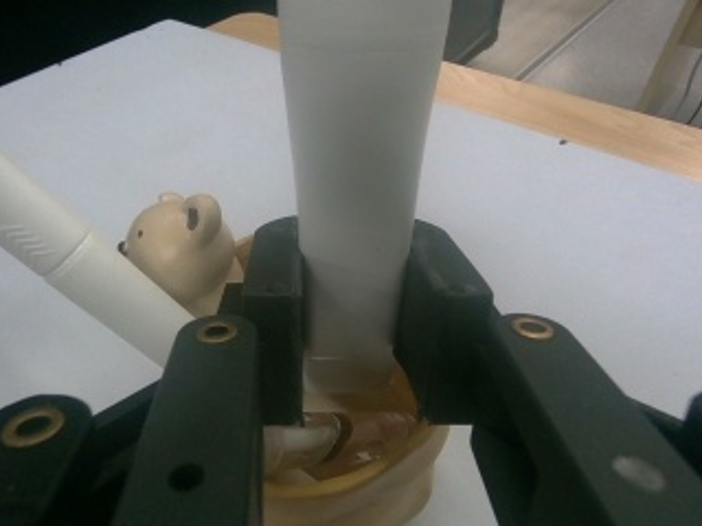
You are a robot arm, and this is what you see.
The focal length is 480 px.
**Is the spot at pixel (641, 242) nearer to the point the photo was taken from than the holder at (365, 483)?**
No

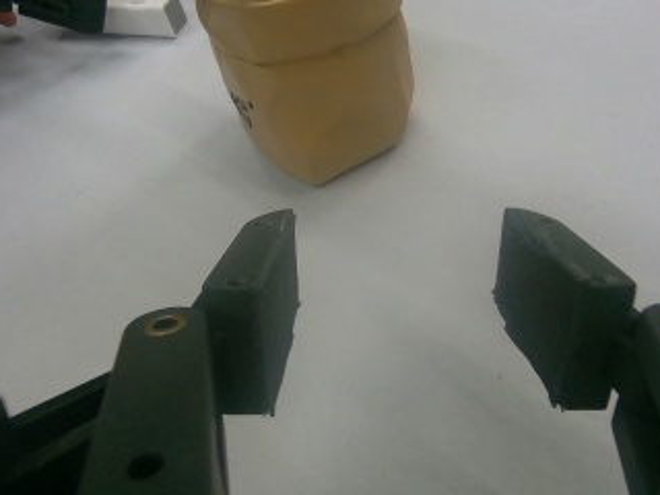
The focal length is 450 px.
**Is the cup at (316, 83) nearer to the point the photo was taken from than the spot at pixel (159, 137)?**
Yes

